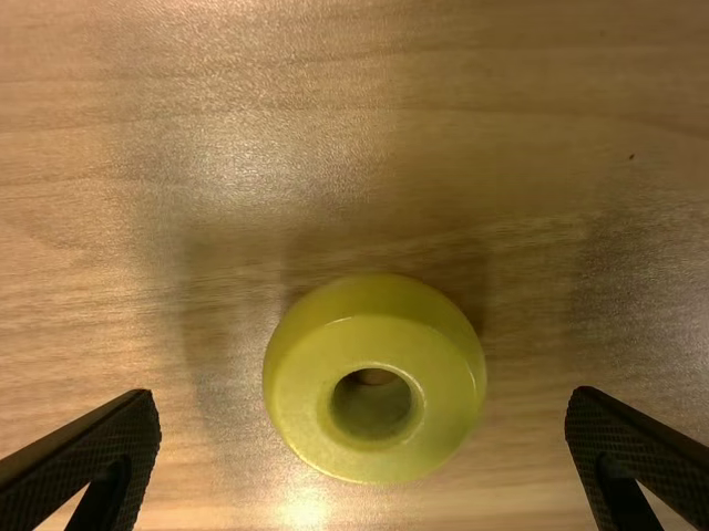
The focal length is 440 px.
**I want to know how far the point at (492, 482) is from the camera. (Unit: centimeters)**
Maybe 12.0 cm.

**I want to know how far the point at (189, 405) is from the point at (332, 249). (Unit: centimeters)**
That's roughly 5.8 cm.

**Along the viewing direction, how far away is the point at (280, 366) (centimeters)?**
It's roughly 8.6 cm from the lens.

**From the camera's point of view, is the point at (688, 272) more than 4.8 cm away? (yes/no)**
yes

